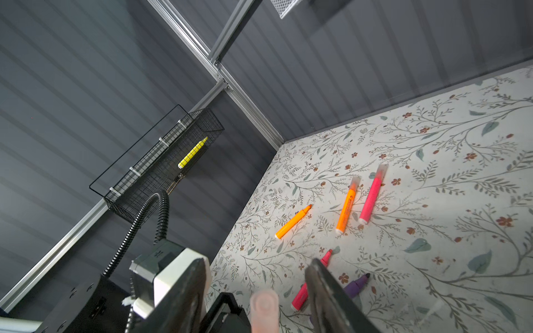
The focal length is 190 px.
Can you tell how far the uncapped orange pen at column 293, row 221 is from the camera? Answer in a sentence. Answer: I'd say 47.9 cm.
Report fingertip-to-capped orange pen at column 346, row 211 range. Reply in plain English. Answer: About 34.8 cm from the capped orange pen at column 346, row 211.
How far past the fingertips, in the pointing direction, is the pink-red pen at column 300, row 294? Answer in a sentence. Answer: That'd be 14.0 cm.
For a straight-on approach to the purple pen at column 354, row 287, what lateral and vertical repositioning does the gripper need first? Answer in a sentence. Answer: Adjust 15.3 cm right and 20.4 cm down.
The uncapped orange pen at column 293, row 221 is on the left or the right of the end effector? Tell me briefly. Answer: Should be right.
Is the pink-red pen at column 300, row 294 left or right of the robot hand? Tell me briefly. Answer: Right, as far as I can tell.
What is the Euclidean distance from the gripper fingertips to the capped pink pen at column 371, row 198? Tell me briefly. Answer: Looks like 35.2 cm.
If the hand keeps moving straight where it points, how far until the fingertips are level with the purple pen at column 354, row 287? Tell me briefly. Answer: About 11.3 cm.
